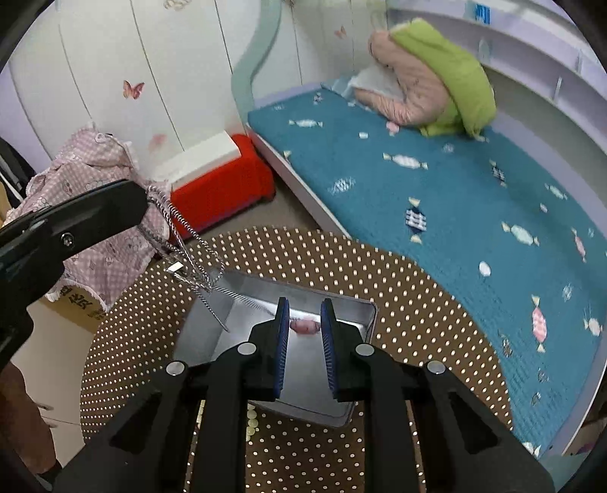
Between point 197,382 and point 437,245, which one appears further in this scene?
point 437,245

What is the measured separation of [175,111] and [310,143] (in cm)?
77.5

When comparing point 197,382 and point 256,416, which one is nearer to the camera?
point 197,382

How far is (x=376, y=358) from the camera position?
71mm

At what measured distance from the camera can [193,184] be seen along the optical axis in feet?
3.275

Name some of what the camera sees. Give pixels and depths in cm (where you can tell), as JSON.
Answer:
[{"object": "metal tin", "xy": [205, 322], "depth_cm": 18.8}, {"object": "necklace", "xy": [181, 246]}, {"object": "teal mattress", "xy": [455, 182], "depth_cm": 68.2}, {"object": "pink charm", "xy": [303, 327]}, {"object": "pink checked cloth", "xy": [121, 254], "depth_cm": 74.1}, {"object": "round table", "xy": [398, 288], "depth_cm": 22.9}]

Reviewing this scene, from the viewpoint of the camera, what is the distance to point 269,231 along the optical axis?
0.965 ft

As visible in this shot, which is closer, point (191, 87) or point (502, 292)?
point (502, 292)

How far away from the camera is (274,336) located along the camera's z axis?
88 mm

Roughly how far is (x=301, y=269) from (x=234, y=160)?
0.959 metres

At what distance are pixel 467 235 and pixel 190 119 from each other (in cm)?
137.1

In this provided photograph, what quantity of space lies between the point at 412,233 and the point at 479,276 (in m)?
0.227

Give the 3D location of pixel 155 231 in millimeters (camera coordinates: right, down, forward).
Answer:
(-696, -76, 946)

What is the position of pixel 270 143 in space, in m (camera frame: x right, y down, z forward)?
(-0.147, -0.468, 0.977)

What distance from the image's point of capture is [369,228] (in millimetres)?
622

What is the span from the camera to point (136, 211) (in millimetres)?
77

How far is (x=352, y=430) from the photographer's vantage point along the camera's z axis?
158 mm

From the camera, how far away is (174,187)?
97.9 centimetres
